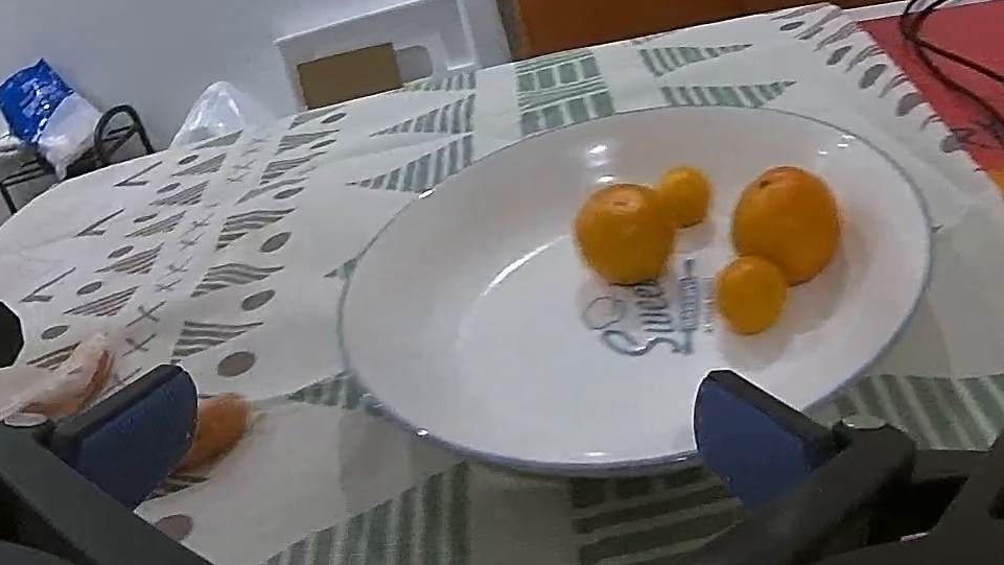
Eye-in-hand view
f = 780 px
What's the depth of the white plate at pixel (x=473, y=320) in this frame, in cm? 29.6 cm.
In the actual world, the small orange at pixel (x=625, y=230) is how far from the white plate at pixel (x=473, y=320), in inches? 2.6 in.
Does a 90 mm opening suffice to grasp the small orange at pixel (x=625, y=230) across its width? Yes.
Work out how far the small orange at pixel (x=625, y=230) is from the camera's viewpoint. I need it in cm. 28.2 cm.
